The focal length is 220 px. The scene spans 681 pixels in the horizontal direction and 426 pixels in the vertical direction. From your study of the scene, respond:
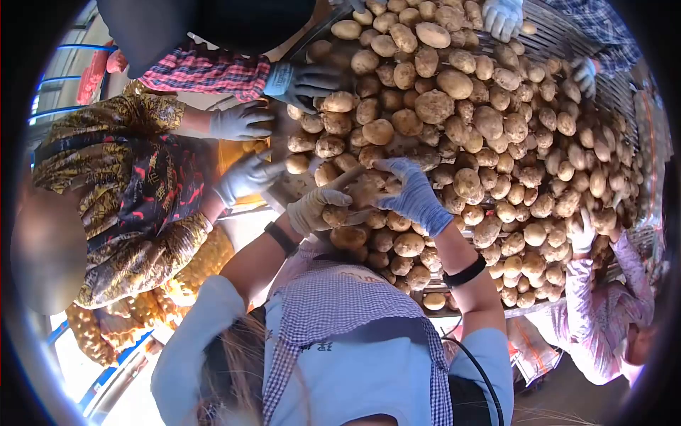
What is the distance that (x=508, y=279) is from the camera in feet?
1.50

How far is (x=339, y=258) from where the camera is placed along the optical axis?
0.51 metres

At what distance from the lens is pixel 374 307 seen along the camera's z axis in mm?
222

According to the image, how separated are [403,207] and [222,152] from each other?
562mm

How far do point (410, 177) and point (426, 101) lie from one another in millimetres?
158

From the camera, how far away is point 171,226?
40.5 centimetres

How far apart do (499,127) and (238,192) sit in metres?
0.60

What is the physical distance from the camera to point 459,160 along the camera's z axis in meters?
0.43

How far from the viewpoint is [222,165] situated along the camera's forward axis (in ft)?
1.91

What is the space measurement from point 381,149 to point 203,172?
623 millimetres

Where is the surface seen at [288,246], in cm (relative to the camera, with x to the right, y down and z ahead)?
(-10.7, 6.3, 37.9)

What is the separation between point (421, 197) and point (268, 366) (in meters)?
0.31

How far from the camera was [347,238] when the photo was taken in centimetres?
46.3

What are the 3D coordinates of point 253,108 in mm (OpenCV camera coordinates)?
(-233, -252, 455)

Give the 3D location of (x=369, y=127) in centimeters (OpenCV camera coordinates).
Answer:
(4.2, -16.5, 40.7)

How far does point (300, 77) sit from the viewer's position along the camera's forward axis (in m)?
0.37

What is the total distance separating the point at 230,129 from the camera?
437mm

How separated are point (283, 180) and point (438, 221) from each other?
0.41 metres
